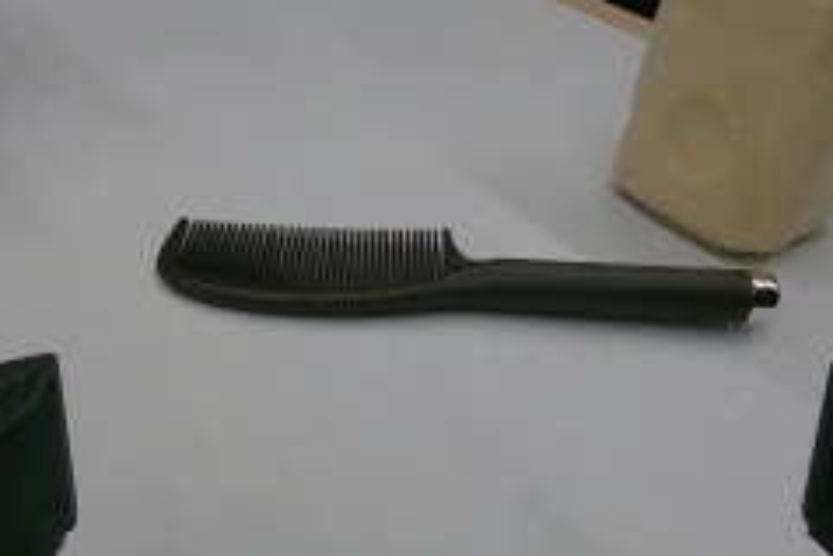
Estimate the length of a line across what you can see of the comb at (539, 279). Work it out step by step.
Actual size ≈ 21.5 cm
Endpoints: (158, 264), (777, 289)
Apparent size = √((777 − 158)² + (289 − 264)²) = 620 px
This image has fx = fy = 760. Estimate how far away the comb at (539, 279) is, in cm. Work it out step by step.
Depth = focal length × actual size ÷ apparent size = 760 × 21.5 ÷ 620 = 26.4 cm
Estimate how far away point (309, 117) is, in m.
0.37
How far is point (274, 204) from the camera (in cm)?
31.1
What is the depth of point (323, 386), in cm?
23.5
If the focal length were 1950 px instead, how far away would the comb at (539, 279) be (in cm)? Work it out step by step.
Depth = focal length × actual size ÷ apparent size = 1950 × 21.5 ÷ 620 = 67.6 cm
